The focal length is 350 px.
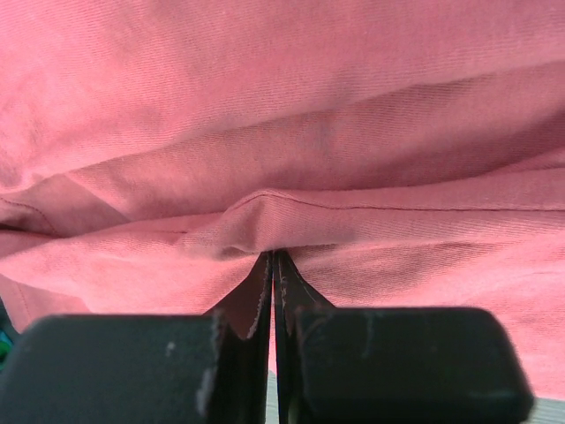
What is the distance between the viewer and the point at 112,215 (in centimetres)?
15.8

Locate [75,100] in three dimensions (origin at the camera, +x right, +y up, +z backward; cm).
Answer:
(-7.6, 4.1, -12.5)

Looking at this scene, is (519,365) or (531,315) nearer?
(519,365)

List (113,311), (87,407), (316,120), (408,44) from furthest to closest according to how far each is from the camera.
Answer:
(113,311)
(316,120)
(408,44)
(87,407)

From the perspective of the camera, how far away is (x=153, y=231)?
0.144m

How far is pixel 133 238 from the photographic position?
0.145m

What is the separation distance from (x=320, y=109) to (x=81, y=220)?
0.130 metres

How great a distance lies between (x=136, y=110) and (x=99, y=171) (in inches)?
1.58

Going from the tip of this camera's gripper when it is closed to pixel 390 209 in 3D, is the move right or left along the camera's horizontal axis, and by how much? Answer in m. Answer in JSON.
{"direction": "right", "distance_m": 0.037}

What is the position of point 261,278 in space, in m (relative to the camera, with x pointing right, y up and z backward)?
(-0.007, -0.020, -0.109)

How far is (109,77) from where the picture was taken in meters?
0.116

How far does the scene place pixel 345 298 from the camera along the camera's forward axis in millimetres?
140

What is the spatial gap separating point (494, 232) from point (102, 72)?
0.135m

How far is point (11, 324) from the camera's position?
0.271 m

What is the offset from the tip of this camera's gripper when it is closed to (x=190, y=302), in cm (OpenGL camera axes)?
(-4.1, -2.4, -1.6)

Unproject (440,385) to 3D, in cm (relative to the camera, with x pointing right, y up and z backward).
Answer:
(1.4, -1.5, -3.0)

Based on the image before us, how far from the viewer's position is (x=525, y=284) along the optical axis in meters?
0.121

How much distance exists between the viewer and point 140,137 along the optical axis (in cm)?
11.9

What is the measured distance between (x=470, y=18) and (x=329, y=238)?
0.071 metres

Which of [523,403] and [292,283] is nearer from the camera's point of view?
[523,403]

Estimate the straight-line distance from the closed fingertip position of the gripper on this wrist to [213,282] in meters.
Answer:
0.031

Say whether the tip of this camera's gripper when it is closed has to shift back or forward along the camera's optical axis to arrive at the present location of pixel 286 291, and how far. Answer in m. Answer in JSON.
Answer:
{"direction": "back", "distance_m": 0.052}

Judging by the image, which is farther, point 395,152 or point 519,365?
point 395,152

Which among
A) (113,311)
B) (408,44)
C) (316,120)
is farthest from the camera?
(113,311)

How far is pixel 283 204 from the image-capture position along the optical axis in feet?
0.387

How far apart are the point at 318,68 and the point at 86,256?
0.430 ft

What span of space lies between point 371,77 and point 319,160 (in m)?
0.033
